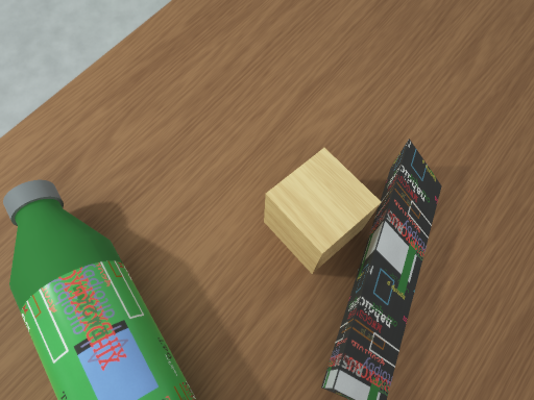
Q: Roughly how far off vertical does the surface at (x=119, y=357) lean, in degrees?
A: 69°
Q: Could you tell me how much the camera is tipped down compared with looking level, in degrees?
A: 67°
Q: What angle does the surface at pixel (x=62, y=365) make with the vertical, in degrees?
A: 60°
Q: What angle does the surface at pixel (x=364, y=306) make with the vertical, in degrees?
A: 44°
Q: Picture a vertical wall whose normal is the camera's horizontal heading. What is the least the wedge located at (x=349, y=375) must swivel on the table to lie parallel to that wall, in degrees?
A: 68°
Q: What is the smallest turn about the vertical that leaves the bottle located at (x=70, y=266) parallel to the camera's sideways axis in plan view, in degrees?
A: 57°
